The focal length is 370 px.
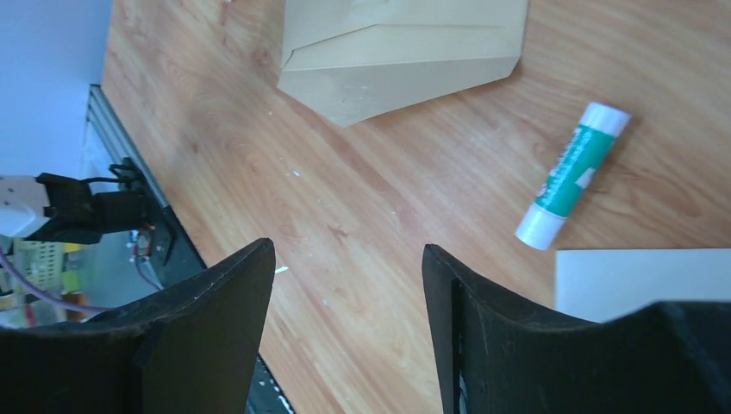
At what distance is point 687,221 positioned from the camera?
0.18 metres

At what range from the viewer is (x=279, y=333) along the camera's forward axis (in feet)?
1.31

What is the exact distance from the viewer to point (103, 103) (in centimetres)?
67.3

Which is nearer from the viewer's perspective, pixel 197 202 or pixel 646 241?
pixel 646 241

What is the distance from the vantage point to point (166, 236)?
1.765ft

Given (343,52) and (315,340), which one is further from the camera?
(315,340)

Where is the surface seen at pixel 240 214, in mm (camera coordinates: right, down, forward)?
(-138, 11, 424)

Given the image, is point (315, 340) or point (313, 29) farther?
point (315, 340)

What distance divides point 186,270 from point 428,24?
0.45 m

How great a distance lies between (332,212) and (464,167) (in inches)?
5.13

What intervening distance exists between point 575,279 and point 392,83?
179 mm

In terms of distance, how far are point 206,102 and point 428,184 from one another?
31.8cm

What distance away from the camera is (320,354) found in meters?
0.36

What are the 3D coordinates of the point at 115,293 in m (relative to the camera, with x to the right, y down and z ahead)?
(-0.495, 0.178, 0.735)

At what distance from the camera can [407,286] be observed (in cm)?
28.8

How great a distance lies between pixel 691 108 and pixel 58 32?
832 millimetres

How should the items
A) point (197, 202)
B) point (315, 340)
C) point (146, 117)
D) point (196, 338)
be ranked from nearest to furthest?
point (196, 338) < point (315, 340) < point (197, 202) < point (146, 117)

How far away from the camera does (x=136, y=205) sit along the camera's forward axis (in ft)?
1.83

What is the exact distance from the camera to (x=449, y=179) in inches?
10.11

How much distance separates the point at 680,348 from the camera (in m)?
0.03

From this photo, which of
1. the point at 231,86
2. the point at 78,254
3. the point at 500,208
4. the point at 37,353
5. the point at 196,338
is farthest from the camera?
the point at 78,254

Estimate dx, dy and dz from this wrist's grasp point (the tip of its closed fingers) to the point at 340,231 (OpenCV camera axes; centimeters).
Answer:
(-1.2, 0.5, 17.7)

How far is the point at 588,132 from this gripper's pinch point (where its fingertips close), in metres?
0.14

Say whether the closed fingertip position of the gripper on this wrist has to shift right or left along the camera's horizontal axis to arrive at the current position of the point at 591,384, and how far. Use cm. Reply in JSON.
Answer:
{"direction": "right", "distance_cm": 3.4}

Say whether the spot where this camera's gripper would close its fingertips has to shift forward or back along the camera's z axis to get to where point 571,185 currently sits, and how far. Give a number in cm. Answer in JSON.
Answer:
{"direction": "forward", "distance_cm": 4.4}

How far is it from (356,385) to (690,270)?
0.863ft

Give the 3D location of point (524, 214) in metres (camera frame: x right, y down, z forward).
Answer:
(0.100, 0.006, 0.227)
